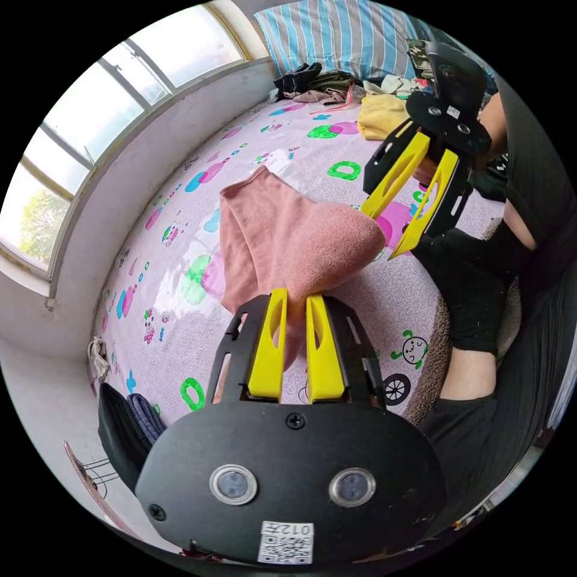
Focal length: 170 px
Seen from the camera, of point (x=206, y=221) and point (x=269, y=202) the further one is point (x=206, y=221).
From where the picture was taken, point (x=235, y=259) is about 17.2 inches away.
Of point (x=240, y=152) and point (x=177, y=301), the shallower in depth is point (x=177, y=301).
